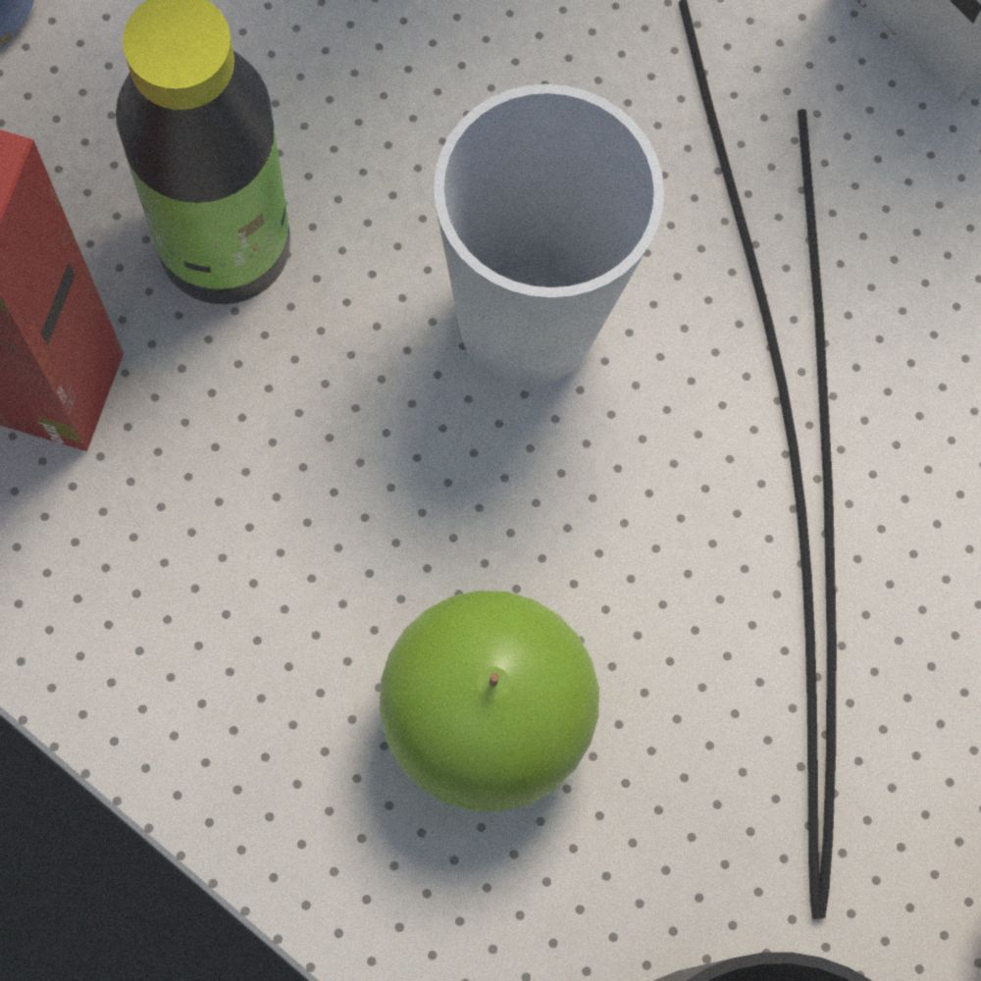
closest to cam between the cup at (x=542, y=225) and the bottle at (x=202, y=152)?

the bottle

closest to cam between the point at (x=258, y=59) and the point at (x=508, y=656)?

the point at (x=508, y=656)

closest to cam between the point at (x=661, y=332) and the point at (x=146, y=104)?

the point at (x=146, y=104)

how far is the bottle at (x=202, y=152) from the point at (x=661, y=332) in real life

18.8 cm

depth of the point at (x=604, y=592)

66.5 cm

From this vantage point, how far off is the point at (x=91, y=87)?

70.7 cm

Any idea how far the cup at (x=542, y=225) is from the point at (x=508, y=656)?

15.8 cm

